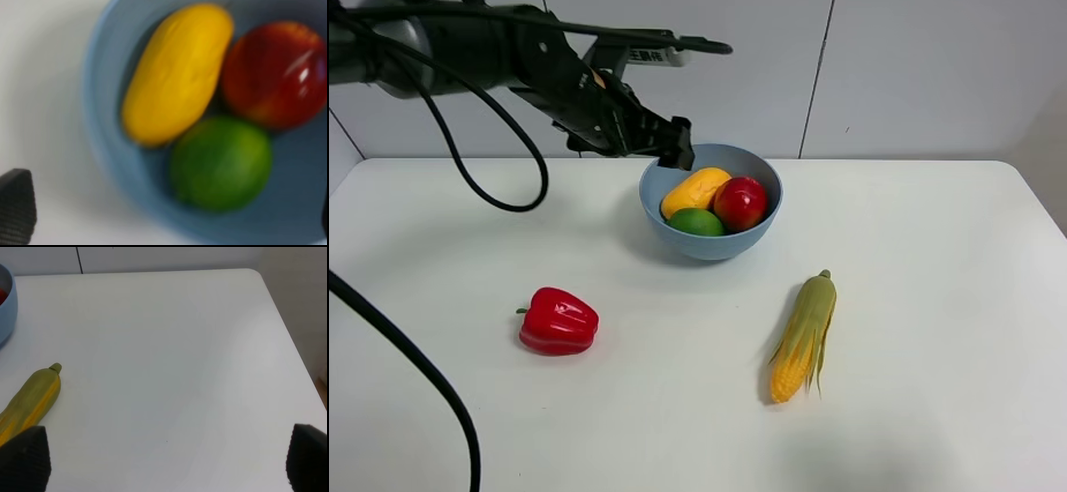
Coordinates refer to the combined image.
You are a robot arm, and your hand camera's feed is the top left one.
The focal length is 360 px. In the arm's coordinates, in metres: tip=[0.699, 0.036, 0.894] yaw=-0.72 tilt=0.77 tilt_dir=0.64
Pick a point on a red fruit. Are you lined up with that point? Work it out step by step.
Red fruit: at (278, 74)
Where the gripper would land if lowered vertically: (130, 215)
Error right in the picture ~ 0.080 m
Error up in the picture ~ 0.080 m
Picture right, in the arm's axes = (cos(yaw), sin(yaw)) = (cos(-0.72), sin(-0.72)) = (0.752, -0.659)
Picture up, in the arm's axes = (-sin(yaw), cos(yaw)) = (0.659, 0.752)
Move = error right * picture right + error up * picture up = 0.080 * (0.752, -0.659) + 0.080 * (0.659, 0.752) = (0.113, 0.007) m
New position = tip + move = (0.699, 0.036) + (0.113, 0.007) = (0.812, 0.043) m
Distance to move = sqrt(0.113**2 + 0.007**2) = 0.113 m
Lined up (within 0.02 m)? 0.113 >= 0.02, so no
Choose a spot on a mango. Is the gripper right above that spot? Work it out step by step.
Mango: at (176, 74)
Where the gripper would land if lowered vertically: (130, 215)
Error right in the picture ~ 0.020 m
Error up in the picture ~ 0.082 m
Picture right, in the arm's axes = (cos(yaw), sin(yaw)) = (cos(-0.72), sin(-0.72)) = (0.752, -0.659)
Picture up, in the arm's axes = (-sin(yaw), cos(yaw)) = (0.659, 0.752)
Move = error right * picture right + error up * picture up = 0.020 * (0.752, -0.659) + 0.082 * (0.659, 0.752) = (0.069, 0.048) m
New position = tip + move = (0.699, 0.036) + (0.069, 0.048) = (0.768, 0.084) m
Distance to move = sqrt(0.069**2 + 0.048**2) = 0.084 m
Lined up (within 0.02 m)? 0.084 >= 0.02, so no
